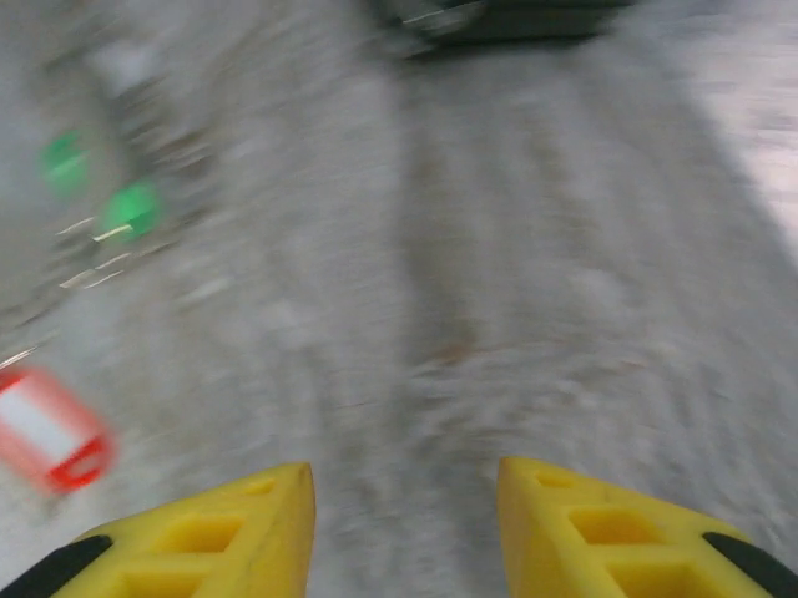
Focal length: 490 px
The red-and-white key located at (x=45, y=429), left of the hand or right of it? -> Left
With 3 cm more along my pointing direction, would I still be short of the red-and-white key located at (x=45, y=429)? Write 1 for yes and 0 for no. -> 1
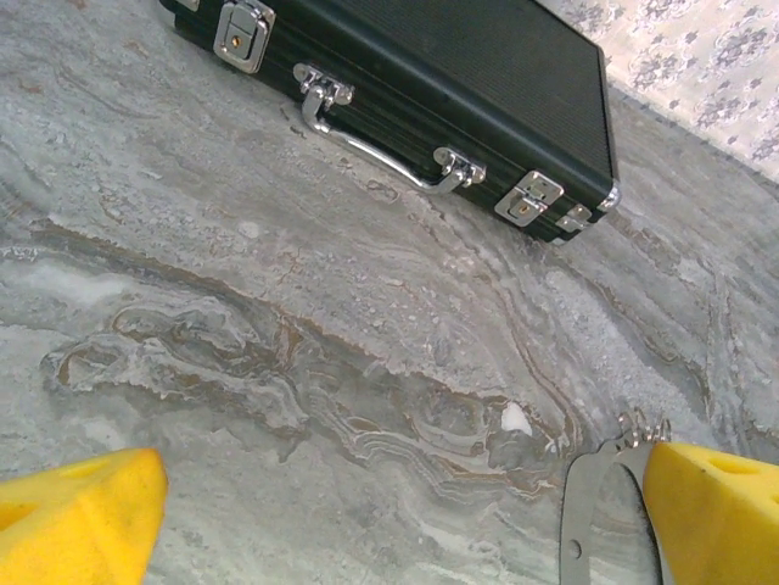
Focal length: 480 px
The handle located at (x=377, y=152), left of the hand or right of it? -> Left
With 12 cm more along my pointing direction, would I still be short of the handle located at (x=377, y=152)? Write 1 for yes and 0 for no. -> 1
